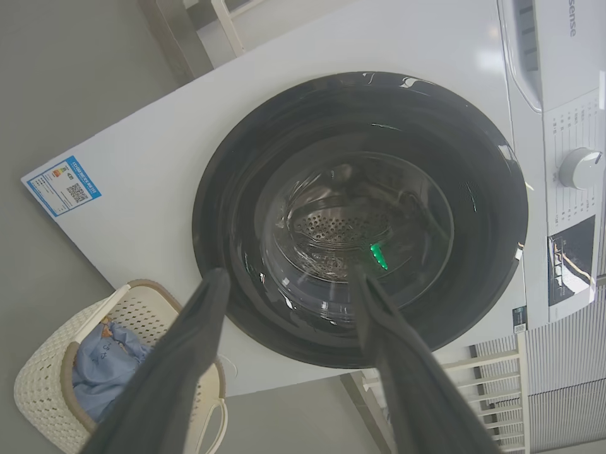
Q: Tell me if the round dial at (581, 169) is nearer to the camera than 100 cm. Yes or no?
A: Yes.
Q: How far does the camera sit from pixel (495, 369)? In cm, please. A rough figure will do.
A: 169 cm.
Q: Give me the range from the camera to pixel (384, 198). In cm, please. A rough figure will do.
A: 49 cm.
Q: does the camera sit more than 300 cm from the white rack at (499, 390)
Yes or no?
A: No.
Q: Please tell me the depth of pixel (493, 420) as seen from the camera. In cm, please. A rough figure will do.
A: 188 cm.
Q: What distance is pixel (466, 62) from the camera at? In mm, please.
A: 382 mm.
